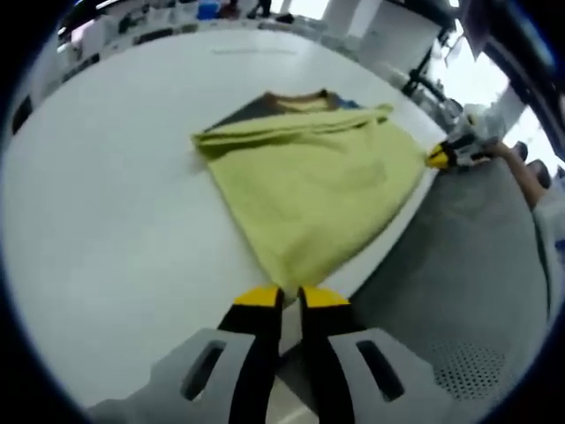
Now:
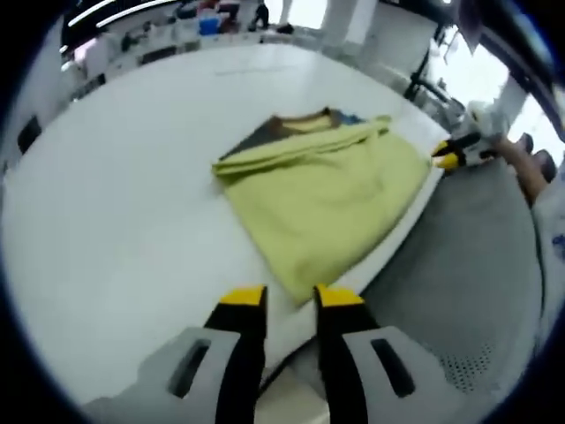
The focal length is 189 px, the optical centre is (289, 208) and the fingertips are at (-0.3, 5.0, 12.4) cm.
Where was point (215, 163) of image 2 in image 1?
[198, 134]
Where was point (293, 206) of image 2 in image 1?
[285, 186]
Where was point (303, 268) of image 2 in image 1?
[294, 252]
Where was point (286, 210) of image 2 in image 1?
[277, 190]
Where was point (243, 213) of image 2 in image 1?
[226, 190]
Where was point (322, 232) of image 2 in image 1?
[317, 216]
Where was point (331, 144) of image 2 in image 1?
[328, 125]
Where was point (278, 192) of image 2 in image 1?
[269, 169]
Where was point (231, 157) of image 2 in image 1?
[218, 129]
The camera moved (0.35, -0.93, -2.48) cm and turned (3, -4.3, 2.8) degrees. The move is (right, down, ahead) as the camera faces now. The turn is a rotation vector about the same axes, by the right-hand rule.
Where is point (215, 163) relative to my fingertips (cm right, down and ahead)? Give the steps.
Same point in image 1: (198, 134)
Lens distortion: too large to triangulate
Estimated depth ~ 18.1 cm
Right of the camera ~ -7.7 cm
Down from the camera ~ -4.6 cm
From the fingertips = (right, down, depth) - fingertips = (-7.7, -4.6, 18.1) - (-0.3, 5.0, 12.4) = (-7.4, -9.6, 5.7) cm
Between the fingers? no
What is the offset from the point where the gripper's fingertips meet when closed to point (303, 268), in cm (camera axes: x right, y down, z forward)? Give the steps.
Same point in image 1: (294, 252)
Lens distortion: small
Without the rotation = (294, 252) rotated by (-3, 4.3, -2.8) degrees = (311, 262)
Disparity in x = 311 - 303 = 8 px, too small to triangulate
Estimated depth ~ 16.1 cm
Right of the camera ~ 1.2 cm
Down from the camera ~ 5.3 cm
From the fingertips = (right, down, depth) - fingertips = (1.2, 5.3, 16.1) - (-0.3, 5.0, 12.4) = (1.5, 0.3, 3.7) cm
Between the fingers? no
